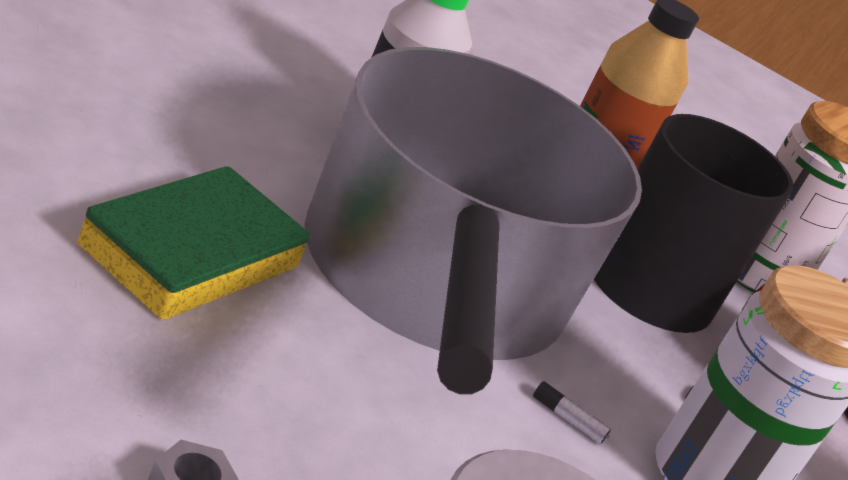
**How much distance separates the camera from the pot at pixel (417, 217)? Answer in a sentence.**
The camera is 72.7 cm from the pot at pixel (417, 217).

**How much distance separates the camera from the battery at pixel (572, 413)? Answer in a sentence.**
The camera is 75.0 cm from the battery at pixel (572, 413).

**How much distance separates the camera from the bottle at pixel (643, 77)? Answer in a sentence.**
The camera is 91.6 cm from the bottle at pixel (643, 77).

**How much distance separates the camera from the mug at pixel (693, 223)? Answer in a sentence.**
The camera is 82.9 cm from the mug at pixel (693, 223).

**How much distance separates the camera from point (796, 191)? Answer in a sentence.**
The camera is 90.4 cm from point (796, 191).

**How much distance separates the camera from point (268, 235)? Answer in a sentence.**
The camera is 74.8 cm from point (268, 235).

